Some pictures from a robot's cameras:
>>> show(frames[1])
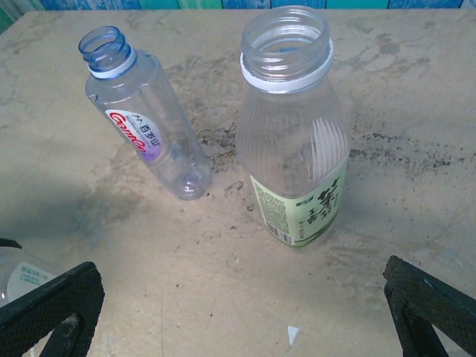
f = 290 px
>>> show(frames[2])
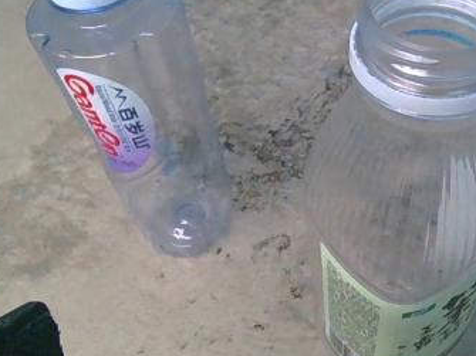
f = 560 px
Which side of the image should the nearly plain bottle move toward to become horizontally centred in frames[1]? right
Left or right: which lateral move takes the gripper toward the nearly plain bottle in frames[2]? left
